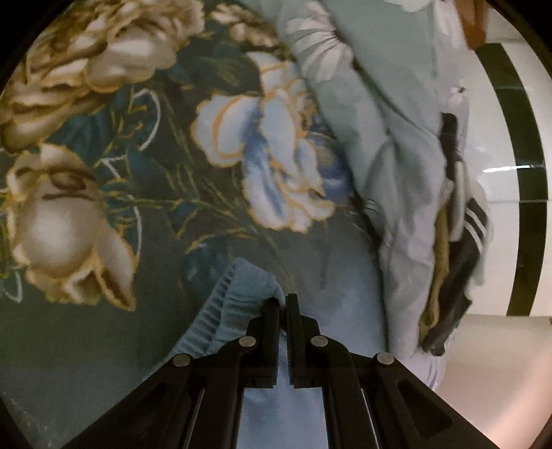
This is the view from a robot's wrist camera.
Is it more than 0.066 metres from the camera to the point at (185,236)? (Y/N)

Y

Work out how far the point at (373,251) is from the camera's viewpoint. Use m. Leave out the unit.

0.256

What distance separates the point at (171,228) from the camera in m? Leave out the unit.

0.119

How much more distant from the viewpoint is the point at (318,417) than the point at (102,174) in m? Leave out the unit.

0.100

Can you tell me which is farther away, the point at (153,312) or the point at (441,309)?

point at (441,309)

